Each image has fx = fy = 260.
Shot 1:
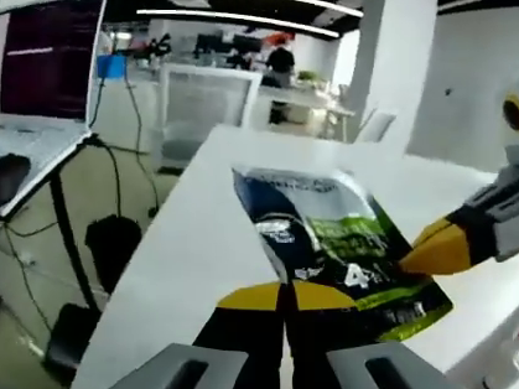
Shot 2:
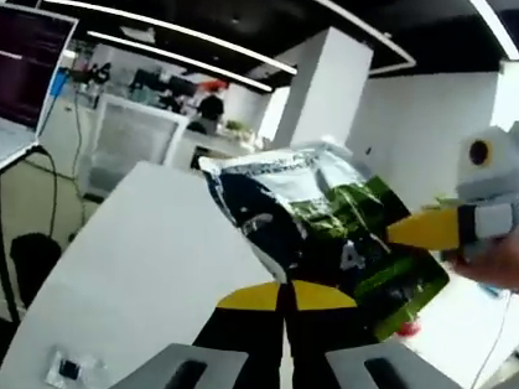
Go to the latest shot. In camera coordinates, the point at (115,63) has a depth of 446 cm.
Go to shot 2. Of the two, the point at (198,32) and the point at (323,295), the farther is the point at (198,32).
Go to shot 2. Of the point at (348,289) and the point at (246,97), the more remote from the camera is the point at (246,97).
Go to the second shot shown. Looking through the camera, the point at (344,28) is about 287 cm away.
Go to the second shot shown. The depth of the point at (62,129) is 199 cm.
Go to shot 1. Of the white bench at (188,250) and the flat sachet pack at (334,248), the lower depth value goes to the flat sachet pack.
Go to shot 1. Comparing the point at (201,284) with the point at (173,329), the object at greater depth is the point at (201,284).
